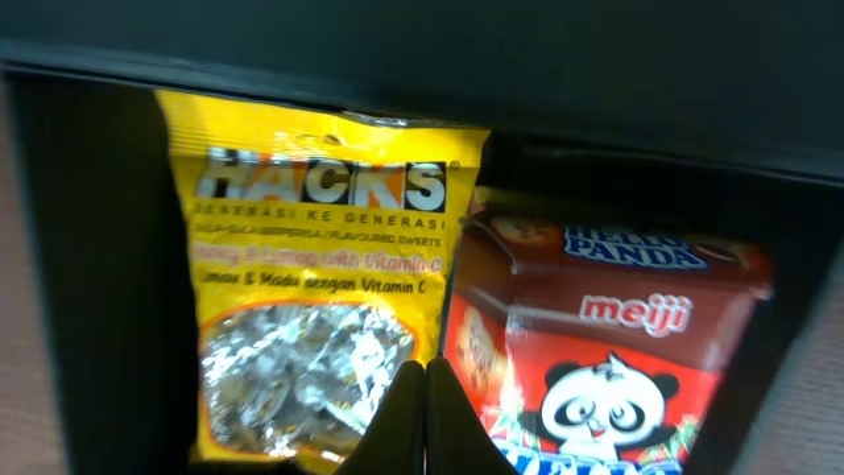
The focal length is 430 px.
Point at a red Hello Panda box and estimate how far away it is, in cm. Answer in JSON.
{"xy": [599, 312], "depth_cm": 9.8}
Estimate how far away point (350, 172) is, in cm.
15.3
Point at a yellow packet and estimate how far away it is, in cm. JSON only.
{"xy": [323, 195], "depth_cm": 15.1}
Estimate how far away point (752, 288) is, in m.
0.095
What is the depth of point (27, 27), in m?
0.090
